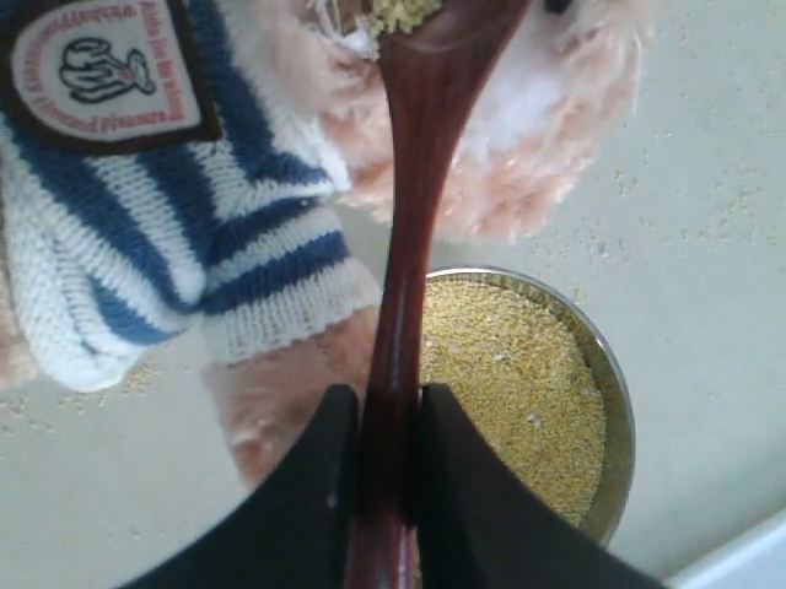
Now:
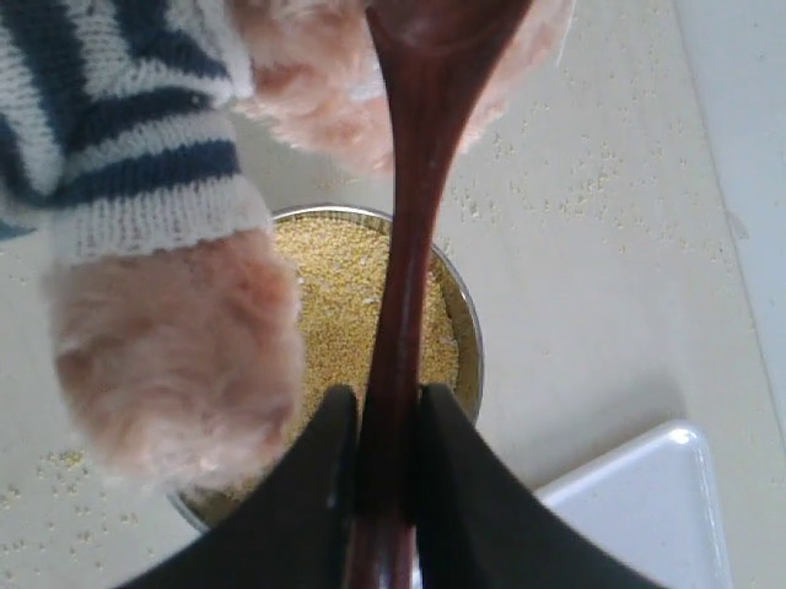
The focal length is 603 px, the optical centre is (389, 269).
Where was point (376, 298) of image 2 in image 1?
[507, 354]
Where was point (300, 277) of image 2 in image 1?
[428, 341]
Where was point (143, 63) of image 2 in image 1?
[258, 184]
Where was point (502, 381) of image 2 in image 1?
[662, 428]
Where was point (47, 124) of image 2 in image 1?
[189, 248]
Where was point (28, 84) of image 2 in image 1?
[172, 218]
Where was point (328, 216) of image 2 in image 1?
[449, 279]
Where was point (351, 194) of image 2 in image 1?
[469, 256]
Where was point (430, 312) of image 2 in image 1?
[566, 362]
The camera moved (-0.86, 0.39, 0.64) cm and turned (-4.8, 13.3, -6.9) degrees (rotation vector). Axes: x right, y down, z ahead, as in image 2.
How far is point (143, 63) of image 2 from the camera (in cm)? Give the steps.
Match in image 1: (258, 184)
Lens distortion: small
Corrected for the turn = (258, 184) rotated by (4.8, -13.3, 6.9) degrees = (113, 97)
Shift in y = 97 - 63 = 34 px
Pixels from centre = 97 - 269 = -172 px
Depth = (focal length * move down - pixels from centre * move ahead) / shift = (603 * 0.39 - (-172) * 0.64) / 34 = (235.17 - (-110.08)) / 34 = 345.25 / 34 = 10.2 cm
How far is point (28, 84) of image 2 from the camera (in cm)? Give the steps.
Match in image 1: (172, 218)
Lens distortion: small
Corrected for the turn = (172, 218) rotated by (4.8, -13.3, 6.9) degrees = (4, 118)
Shift in y = 118 - 84 = 34 px
Pixels from centre = 118 - 269 = -151 px
Depth = (focal length * move down - pixels from centre * move ahead) / shift = (603 * 0.39 - (-151) * 0.64) / 34 = (235.17 - (-96.64)) / 34 = 331.81 / 34 = 9.8 cm
